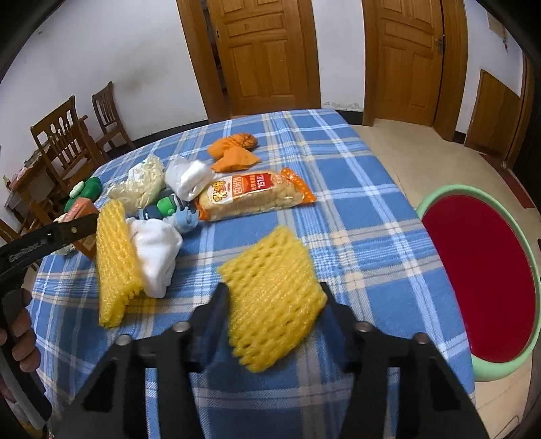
Report the depth value at the surface at column 363, row 223. (Unit: cm) Round it.
Answer: 15 centimetres
Report the depth value at the white cloth at column 156, row 253. (Unit: cm) Round it.
Answer: 12 centimetres
Report the depth value at the snack bag at column 250, row 196. (Unit: cm) Round it.
Answer: 17 centimetres
Report the depth value at the surface at column 263, row 122. (Unit: cm) Round it.
Answer: 31 centimetres
Report the depth value at the surface at column 320, row 262. (Unit: cm) Round it.
Answer: 14 centimetres
Report the depth value at the surface at column 233, row 298. (Unit: cm) Round it.
Answer: 11 centimetres
Give me the depth of the surface at column 336, row 303. (Unit: cm) Round it.
Answer: 10 centimetres
